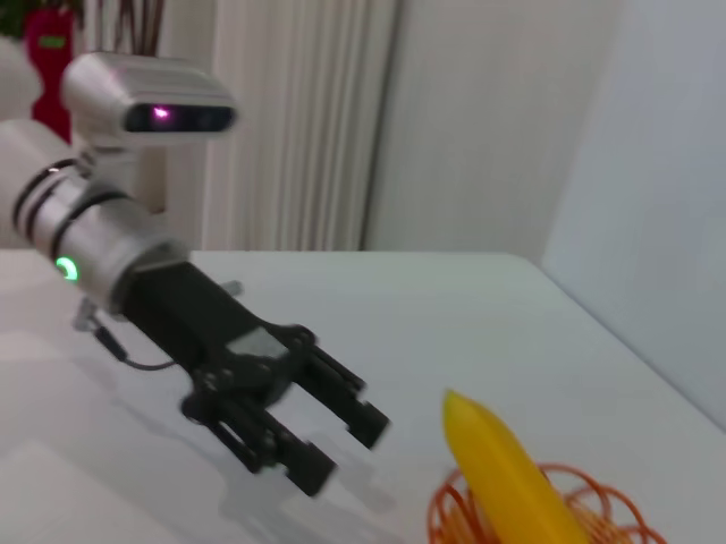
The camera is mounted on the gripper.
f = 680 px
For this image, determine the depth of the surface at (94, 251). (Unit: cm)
36.0 centimeters.
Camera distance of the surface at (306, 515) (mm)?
398 millimeters.
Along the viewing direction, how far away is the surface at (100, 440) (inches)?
16.9 inches.
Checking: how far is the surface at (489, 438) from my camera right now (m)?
0.367 meters.
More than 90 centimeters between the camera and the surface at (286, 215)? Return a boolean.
True
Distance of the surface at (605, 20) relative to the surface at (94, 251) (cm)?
81.8 centimeters.
